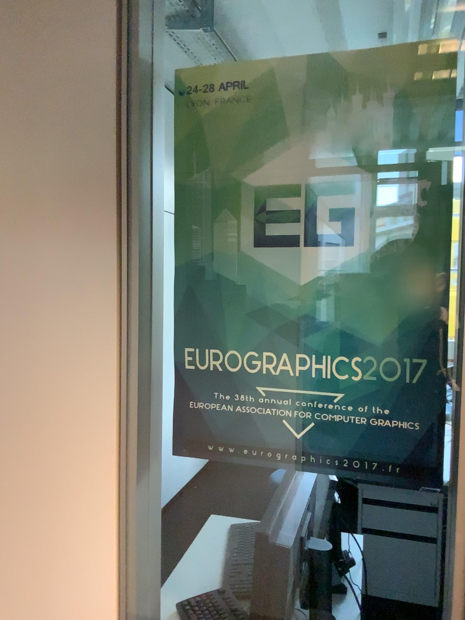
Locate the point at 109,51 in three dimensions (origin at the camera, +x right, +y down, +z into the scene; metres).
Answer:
(-0.17, -0.35, 0.72)

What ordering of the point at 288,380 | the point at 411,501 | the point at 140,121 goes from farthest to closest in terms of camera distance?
the point at 411,501
the point at 288,380
the point at 140,121

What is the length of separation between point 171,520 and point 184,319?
5.05 ft

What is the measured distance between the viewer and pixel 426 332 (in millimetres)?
713

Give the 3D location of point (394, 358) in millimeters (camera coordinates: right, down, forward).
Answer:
(231, 78, 728)

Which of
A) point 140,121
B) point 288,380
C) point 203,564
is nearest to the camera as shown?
point 140,121

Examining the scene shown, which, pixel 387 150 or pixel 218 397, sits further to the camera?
pixel 218 397

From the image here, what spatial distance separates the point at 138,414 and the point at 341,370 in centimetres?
30

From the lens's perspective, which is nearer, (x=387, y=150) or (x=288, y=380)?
(x=387, y=150)

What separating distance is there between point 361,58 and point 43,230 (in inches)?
20.6

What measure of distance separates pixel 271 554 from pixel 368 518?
1.53ft

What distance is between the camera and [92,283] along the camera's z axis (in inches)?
29.5

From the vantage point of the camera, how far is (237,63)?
2.94ft

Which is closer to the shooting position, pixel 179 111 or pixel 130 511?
pixel 130 511

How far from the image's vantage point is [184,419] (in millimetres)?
843

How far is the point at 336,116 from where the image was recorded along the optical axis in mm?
745

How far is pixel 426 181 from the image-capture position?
0.70 meters

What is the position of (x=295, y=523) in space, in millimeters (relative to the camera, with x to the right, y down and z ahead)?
(128, 441, 1033)

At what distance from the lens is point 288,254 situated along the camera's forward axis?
771 millimetres

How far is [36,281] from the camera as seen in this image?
776 mm

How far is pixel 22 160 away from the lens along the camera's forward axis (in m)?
0.77

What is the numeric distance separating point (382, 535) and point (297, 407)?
2.55 feet

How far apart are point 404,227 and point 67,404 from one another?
551 mm
